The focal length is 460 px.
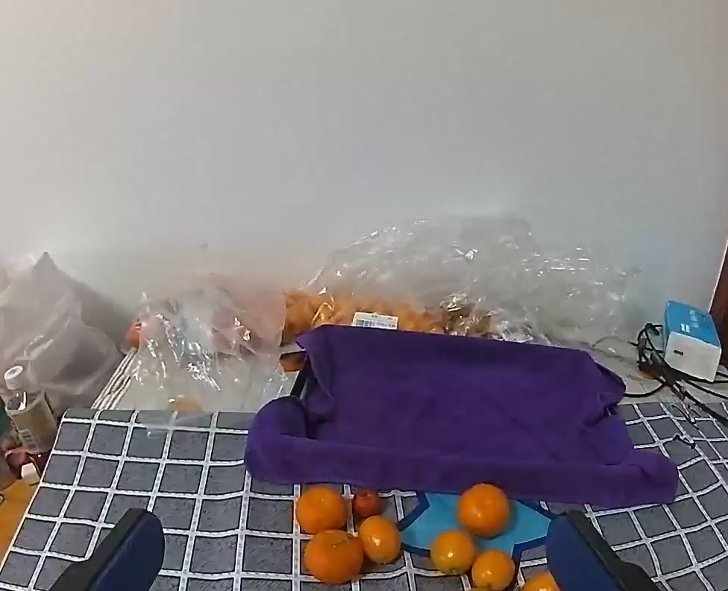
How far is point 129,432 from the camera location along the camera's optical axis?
39.1 centimetres

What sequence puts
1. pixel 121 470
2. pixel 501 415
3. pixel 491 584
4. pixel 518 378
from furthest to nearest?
pixel 518 378
pixel 501 415
pixel 121 470
pixel 491 584

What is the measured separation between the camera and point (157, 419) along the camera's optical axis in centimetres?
40.9

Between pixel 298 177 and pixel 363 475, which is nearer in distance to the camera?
pixel 363 475

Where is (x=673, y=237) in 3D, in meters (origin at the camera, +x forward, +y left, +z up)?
(0.634, -0.506, 0.121)

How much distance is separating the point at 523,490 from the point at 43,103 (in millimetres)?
807

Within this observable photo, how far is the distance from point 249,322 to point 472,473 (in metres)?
0.294

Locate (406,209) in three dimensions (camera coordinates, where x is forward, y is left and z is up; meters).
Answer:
(0.628, -0.059, 0.120)

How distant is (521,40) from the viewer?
1.746 ft

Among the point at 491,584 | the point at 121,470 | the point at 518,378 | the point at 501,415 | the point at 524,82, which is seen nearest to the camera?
the point at 491,584

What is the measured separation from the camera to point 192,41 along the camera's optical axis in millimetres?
525

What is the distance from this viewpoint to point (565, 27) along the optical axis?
0.519m

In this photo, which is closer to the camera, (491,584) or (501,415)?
(491,584)

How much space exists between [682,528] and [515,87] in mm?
557

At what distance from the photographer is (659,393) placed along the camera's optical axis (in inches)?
19.45

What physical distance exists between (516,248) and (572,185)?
0.442 feet

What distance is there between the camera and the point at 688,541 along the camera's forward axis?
28.7 centimetres

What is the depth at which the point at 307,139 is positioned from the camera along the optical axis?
589 mm

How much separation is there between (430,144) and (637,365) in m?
0.411

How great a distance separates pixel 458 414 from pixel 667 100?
0.581 m

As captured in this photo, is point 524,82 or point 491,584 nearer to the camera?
point 491,584

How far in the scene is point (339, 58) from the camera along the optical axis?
0.546 metres

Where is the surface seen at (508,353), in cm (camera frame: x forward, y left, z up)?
(52.0, -17.0, -6.5)
